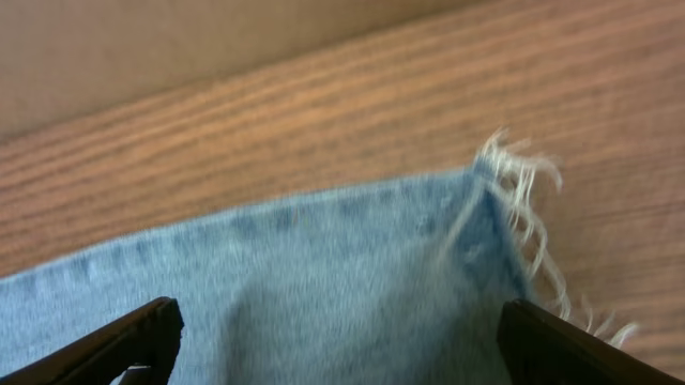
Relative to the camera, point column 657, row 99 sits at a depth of 12.2 cm.
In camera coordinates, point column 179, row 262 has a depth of 13.9 cm.
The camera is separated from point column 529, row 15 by 14.5 cm.
